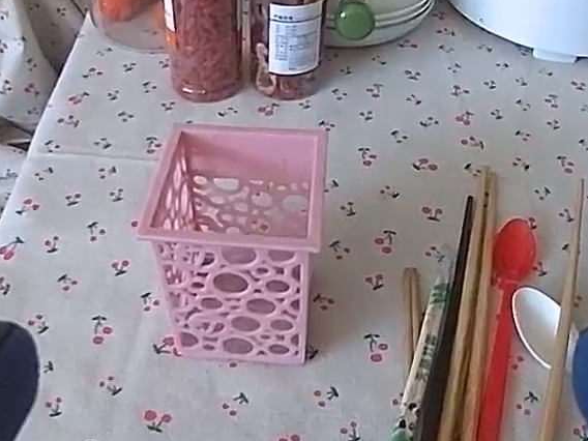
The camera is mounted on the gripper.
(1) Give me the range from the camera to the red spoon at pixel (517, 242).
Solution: Around 37.9 centimeters.
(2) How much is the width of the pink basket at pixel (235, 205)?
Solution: Around 7.3 centimeters.
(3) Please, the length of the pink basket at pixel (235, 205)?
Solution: Around 11.9 centimeters.
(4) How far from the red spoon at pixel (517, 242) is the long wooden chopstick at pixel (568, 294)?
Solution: Around 4.8 centimeters.
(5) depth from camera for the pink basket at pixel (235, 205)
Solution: Around 34.0 centimeters.
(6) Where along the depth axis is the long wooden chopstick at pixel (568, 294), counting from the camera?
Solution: Around 34.9 centimeters.
